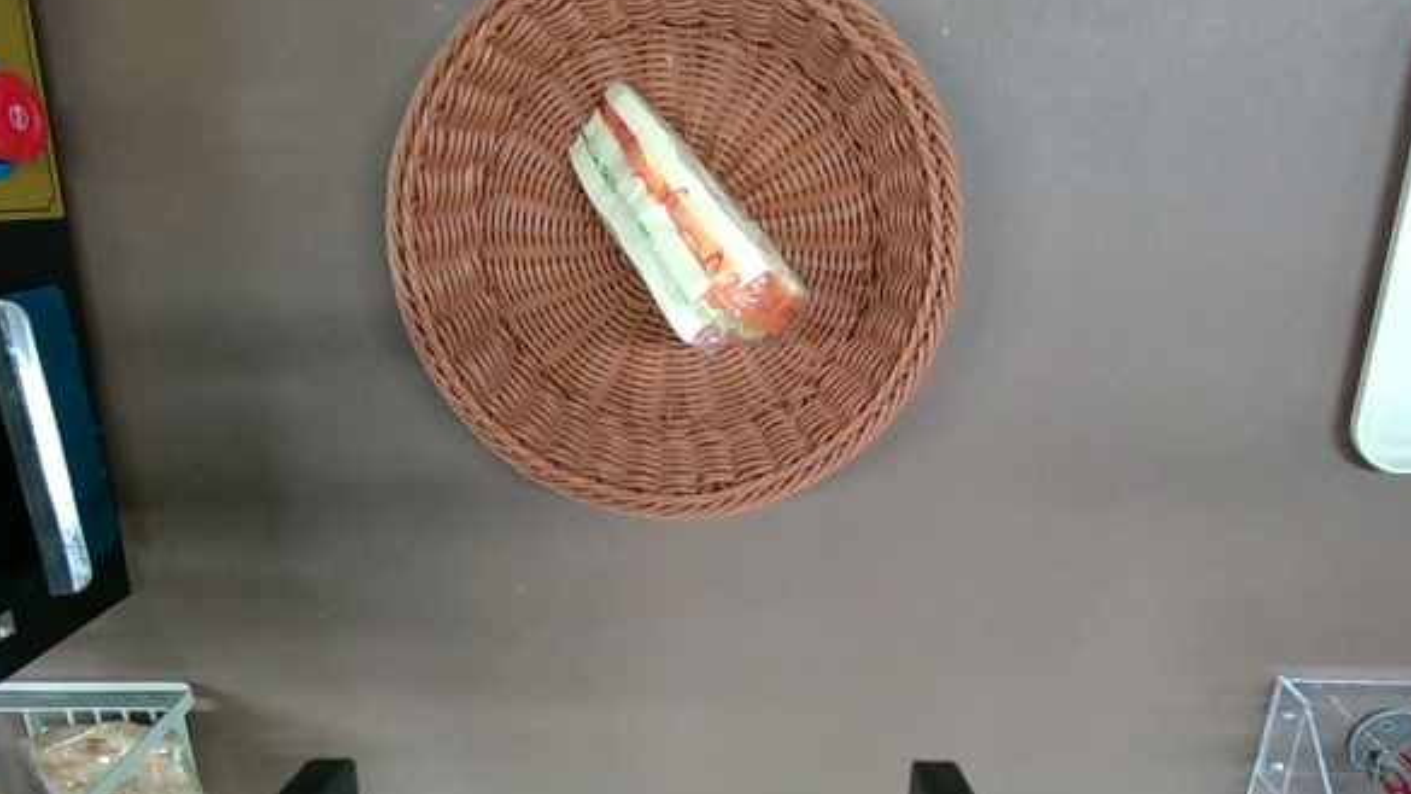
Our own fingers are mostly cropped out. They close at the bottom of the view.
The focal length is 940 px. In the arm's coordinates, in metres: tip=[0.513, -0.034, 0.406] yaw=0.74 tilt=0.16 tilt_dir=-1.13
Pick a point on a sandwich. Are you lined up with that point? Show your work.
Sandwich: at (678, 223)
Where the gripper would land: (715, 355)
Gap right in the picture ≈ -0.013 m
Gap up in the picture ≈ 0.078 m
Picture right, in the arm's axes = (cos(yaw), sin(yaw)) = (cos(0.74), sin(0.74)) = (0.738, 0.674)
Picture up, in the arm's axes = (-sin(yaw), cos(yaw)) = (-0.674, 0.738)
Move = gap right × picture right + gap up × picture up = -0.013 × (0.738, 0.674) + 0.078 × (-0.674, 0.738) = (-0.062, 0.049) m
Target = tip + move = (0.513, -0.034) + (-0.062, 0.049) = (0.451, 0.015) m
Length of the move = √((-0.062)² + 0.049²) = 0.079 m
Lined up (within 0.02 m)? 0.079 ≥ 0.02, so no
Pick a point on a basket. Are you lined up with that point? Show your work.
Basket: at (514, 368)
Where the gripper would land: (715, 355)
Gap right in the picture ≈ -0.115 m
Gap up in the picture ≈ -0.006 m
Picture right, in the arm's axes = (cos(yaw), sin(yaw)) = (cos(0.74), sin(0.74)) = (0.738, 0.674)
Picture up, in the arm's axes = (-sin(yaw), cos(yaw)) = (-0.674, 0.738)
Move = gap right × picture right + gap up × picture up = -0.115 × (0.738, 0.674) + (-0.006) × (-0.674, 0.738) = (-0.081, -0.082) m
Target = tip + move = (0.513, -0.034) + (-0.081, -0.082) = (0.432, -0.116) m
Length of the move = √((-0.081)² + (-0.082)²) = 0.115 m
Lined up (within 0.02 m)? 0.115 ≥ 0.02, so no
